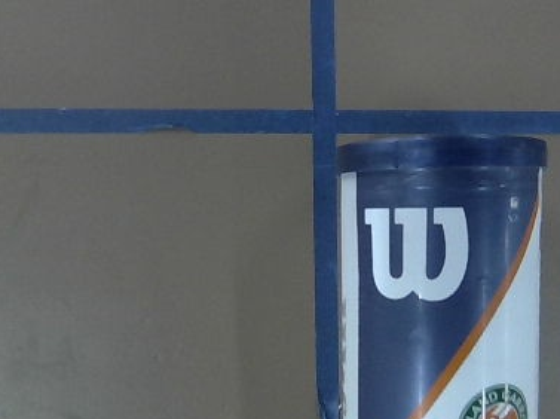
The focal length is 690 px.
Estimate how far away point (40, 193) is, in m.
0.287
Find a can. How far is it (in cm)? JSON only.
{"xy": [440, 213], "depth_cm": 22.2}
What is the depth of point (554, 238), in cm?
30.2
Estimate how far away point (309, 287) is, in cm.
29.8
